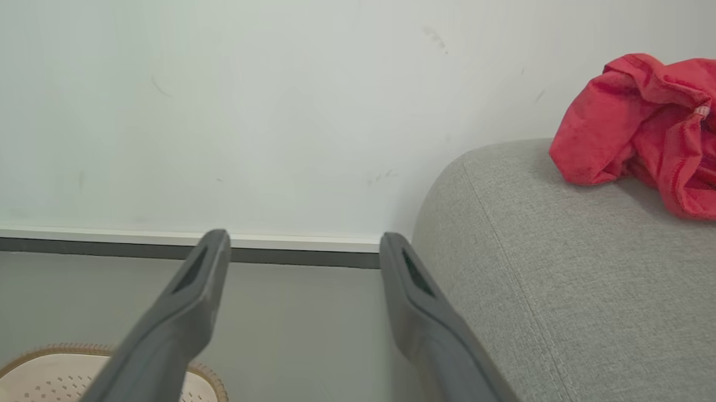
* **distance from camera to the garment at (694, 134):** 0.298 meters
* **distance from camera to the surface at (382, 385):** 0.570 meters
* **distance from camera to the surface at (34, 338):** 0.582 meters
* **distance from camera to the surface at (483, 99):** 0.605 meters
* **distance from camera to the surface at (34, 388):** 0.406 meters
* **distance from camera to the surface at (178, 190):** 0.689 meters
